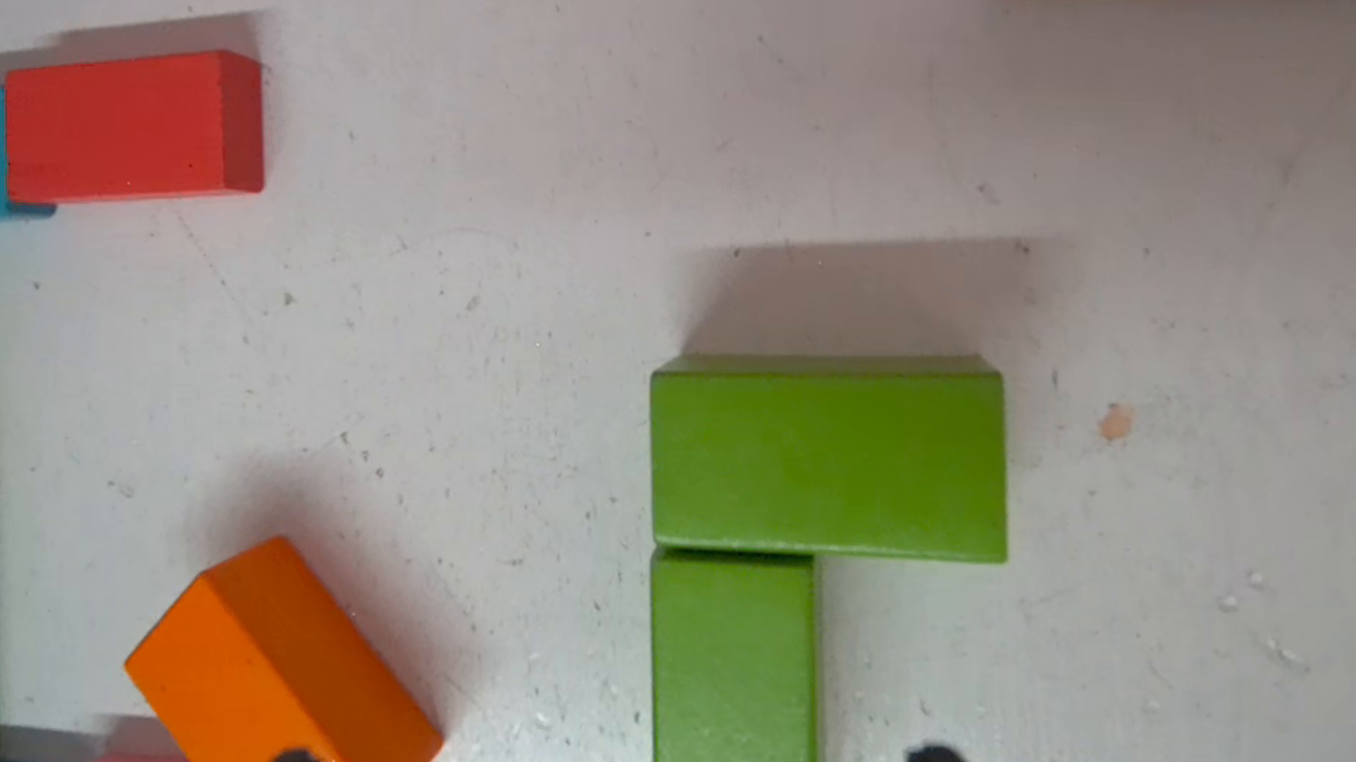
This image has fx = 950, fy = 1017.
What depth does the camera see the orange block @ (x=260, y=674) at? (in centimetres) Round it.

19 cm

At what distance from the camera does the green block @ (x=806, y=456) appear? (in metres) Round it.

0.17 m

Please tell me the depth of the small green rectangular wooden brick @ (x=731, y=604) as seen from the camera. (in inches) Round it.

7 in

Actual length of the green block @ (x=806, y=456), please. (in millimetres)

60 mm

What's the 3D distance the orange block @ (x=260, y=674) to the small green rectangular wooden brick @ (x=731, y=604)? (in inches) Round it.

4 in

